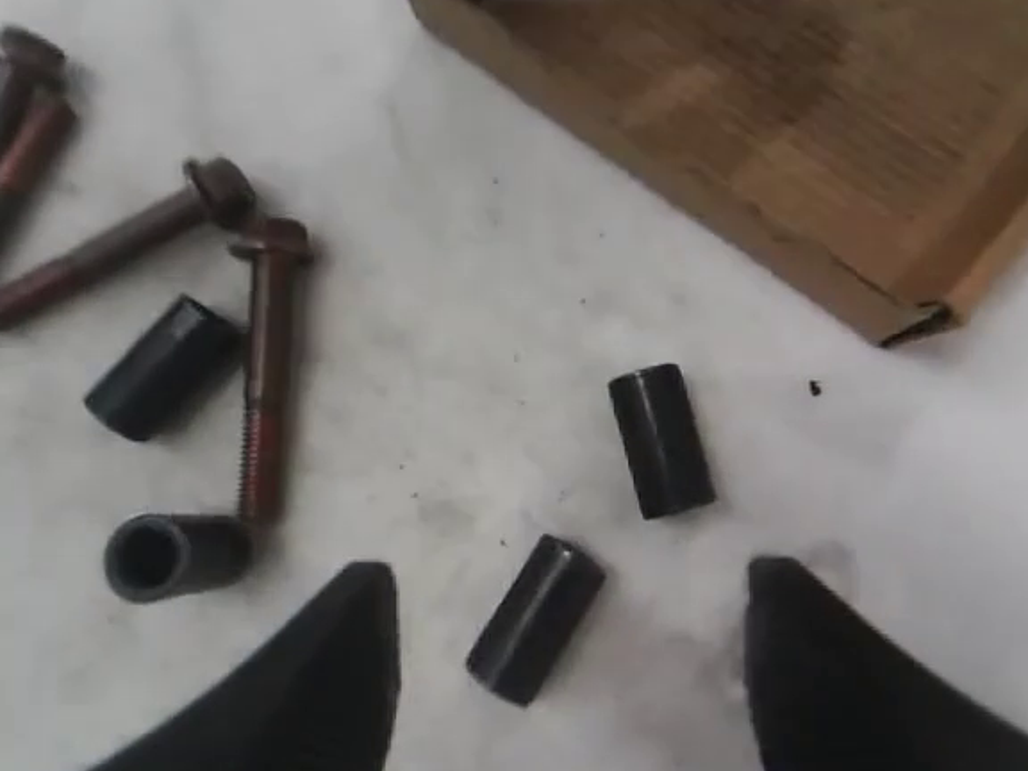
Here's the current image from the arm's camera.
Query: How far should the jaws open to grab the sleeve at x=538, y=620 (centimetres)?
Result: 1.8 centimetres
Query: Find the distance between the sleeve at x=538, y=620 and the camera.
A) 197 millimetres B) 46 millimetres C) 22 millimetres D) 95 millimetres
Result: A) 197 millimetres
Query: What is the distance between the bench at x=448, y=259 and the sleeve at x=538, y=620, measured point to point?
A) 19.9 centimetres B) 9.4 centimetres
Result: B) 9.4 centimetres
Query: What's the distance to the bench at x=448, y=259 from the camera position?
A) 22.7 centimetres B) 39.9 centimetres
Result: A) 22.7 centimetres
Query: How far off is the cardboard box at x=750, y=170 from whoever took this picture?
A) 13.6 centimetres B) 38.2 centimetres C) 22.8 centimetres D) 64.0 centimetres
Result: C) 22.8 centimetres
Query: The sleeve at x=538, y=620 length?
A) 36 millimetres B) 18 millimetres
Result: A) 36 millimetres
